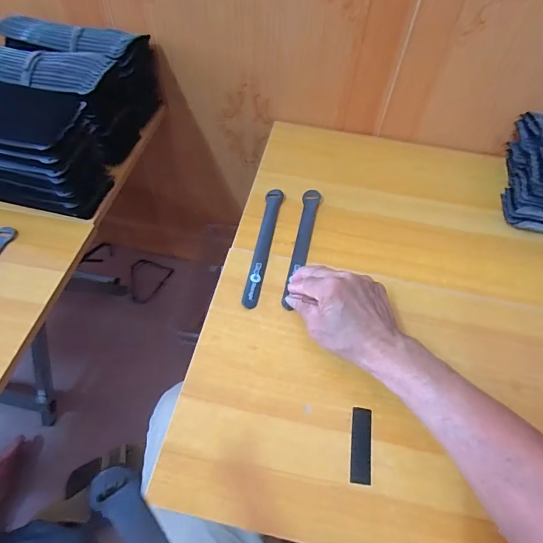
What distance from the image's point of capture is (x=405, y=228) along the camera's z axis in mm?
538

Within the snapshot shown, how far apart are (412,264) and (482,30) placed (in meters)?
0.316

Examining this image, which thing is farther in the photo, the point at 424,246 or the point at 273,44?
the point at 273,44

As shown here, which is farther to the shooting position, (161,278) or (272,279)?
(161,278)

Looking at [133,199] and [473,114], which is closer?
[473,114]

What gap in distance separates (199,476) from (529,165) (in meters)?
0.562

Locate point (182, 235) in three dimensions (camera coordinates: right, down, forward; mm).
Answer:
(-246, -100, 1062)

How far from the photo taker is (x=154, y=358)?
3.473ft

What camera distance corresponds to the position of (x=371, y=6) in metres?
0.512

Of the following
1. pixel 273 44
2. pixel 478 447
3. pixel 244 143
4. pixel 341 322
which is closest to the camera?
pixel 478 447

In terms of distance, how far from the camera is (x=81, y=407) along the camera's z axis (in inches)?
35.32

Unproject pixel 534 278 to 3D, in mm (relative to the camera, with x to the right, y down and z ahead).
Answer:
(350, 9, 510)

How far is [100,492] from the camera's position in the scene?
0.766 feet

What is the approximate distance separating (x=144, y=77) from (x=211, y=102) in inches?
4.57

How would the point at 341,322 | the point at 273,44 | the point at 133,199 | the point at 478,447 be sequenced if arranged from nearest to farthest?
the point at 478,447
the point at 341,322
the point at 273,44
the point at 133,199

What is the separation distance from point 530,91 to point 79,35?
664mm

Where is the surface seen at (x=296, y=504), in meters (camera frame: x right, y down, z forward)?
(0.023, 0.208, 0.342)

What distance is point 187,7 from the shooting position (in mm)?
567

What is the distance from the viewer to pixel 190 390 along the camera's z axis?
0.398 m

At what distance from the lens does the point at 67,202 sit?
20.06 inches

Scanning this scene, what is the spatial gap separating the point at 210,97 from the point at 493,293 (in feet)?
1.778

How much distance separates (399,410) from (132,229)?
34.53 inches

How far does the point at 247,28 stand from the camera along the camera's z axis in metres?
0.572
